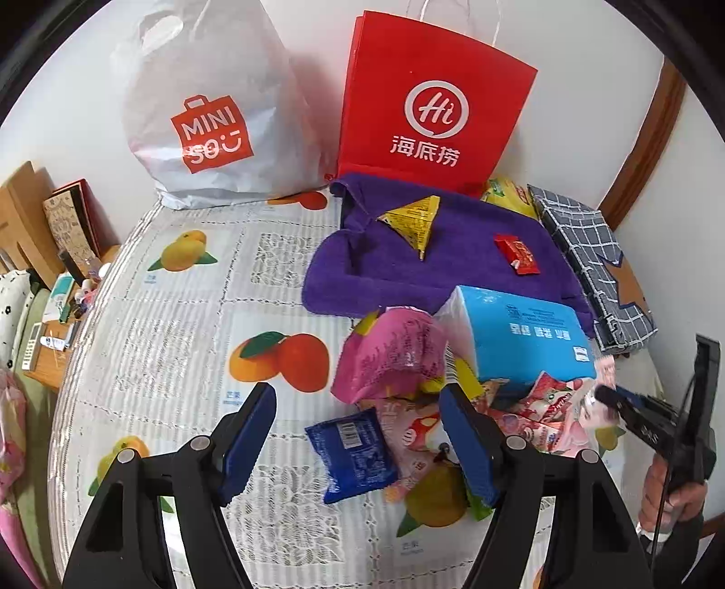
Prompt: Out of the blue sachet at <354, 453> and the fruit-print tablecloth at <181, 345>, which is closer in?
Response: The blue sachet

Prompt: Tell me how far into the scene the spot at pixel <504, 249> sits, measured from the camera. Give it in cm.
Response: Approx. 34.4 cm

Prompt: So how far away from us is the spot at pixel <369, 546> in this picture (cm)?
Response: Approx. 14.0 cm

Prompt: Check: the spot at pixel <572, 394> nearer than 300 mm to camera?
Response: Yep

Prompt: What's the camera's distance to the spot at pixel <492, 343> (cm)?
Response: Approx. 18.8 cm

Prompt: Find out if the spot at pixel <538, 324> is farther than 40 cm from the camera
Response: Nope

